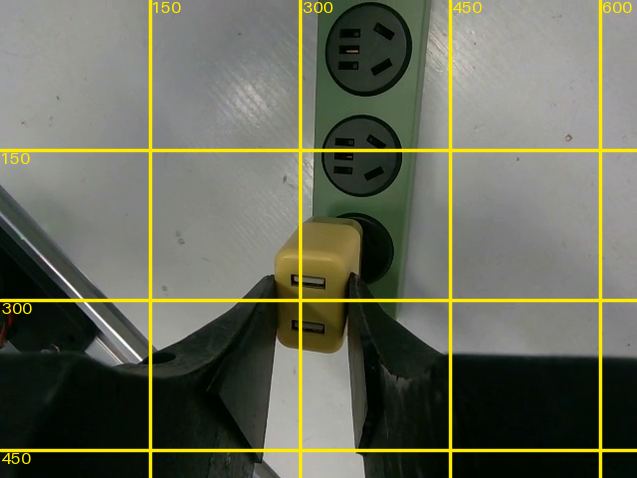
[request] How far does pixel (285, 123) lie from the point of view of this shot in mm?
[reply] roughly 212 millimetres
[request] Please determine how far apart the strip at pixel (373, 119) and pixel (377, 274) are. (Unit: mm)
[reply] roughly 72 millimetres
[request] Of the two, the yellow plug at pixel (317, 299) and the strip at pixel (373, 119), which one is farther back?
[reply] the strip
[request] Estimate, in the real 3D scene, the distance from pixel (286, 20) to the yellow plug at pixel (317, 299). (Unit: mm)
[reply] roughly 146 millimetres
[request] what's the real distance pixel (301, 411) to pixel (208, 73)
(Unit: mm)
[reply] roughly 220 millimetres
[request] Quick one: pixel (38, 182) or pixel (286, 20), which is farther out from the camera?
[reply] pixel (38, 182)
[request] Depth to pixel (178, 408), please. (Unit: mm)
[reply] roughly 53 millimetres
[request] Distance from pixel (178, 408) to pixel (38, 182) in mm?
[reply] roughly 291 millimetres
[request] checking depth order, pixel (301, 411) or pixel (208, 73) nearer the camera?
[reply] pixel (208, 73)
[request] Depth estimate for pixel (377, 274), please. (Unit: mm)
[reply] roughly 189 millimetres
